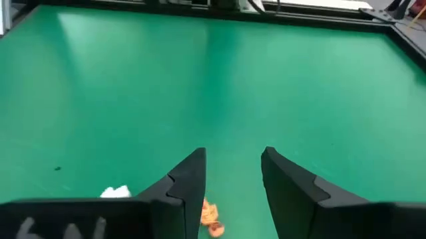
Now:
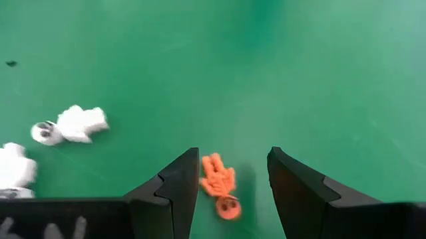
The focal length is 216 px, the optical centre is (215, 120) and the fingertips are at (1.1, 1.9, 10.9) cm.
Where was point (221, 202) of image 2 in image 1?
[211, 226]
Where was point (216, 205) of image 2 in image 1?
[208, 229]
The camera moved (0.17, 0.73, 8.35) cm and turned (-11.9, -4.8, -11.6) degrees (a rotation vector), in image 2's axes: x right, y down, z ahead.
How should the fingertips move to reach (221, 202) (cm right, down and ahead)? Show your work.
In image 1: (211, 226)
Lens distortion: small
Corrected for the turn = (211, 226) rotated by (11.9, 4.8, 11.6) degrees = (213, 174)
Parallax in y = 174 - 202 = -28 px
Pixels from centre = 174 - 120 = 54 px
Depth = (focal length × move down - pixels from centre × move ahead) / parallax = (216 × 0.73 - 54 × 8.35) / (-28) = (157.68 - 450.9) / (-28) = -293.22 / (-28) = 10.5 cm
Right of the camera = (x - centre x) × depth / focal length = (221 - 215) × 10.5 / 216 = 0.3 cm
Down from the camera = (y - centre y) × depth / focal length = (202 - 120) × 10.5 / 216 = 4.0 cm
From the fingertips = (right, down, depth) - fingertips = (0.3, 4.0, 10.5) - (1.1, 1.9, 10.9) = (-0.8, 2.1, -0.4) cm
Between the fingers? no
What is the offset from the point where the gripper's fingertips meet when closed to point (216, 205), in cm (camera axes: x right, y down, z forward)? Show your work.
In image 1: (208, 229)
Lens distortion: small
Corrected for the turn = (208, 229) rotated by (11.9, 4.8, 11.6) degrees = (210, 176)
Parallax in y = 176 - 205 = -29 px
Pixels from centre = 176 - 120 = 56 px
Depth = (focal length × move down - pixels from centre × move ahead) / parallax = (216 × 0.73 - 56 × 8.35) / (-29) = (157.68 - 467.6) / (-29) = -309.92 / (-29) = 10.7 cm
Right of the camera = (x - centre x) × depth / focal length = (216 - 215) × 10.7 / 216 = 0.0 cm
Down from the camera = (y - centre y) × depth / focal length = (205 - 120) × 10.7 / 216 = 4.2 cm
From the fingertips = (right, down, depth) - fingertips = (0.0, 4.2, 10.7) - (1.1, 1.9, 10.9) = (-1.1, 2.3, -0.2) cm
Between the fingers? no
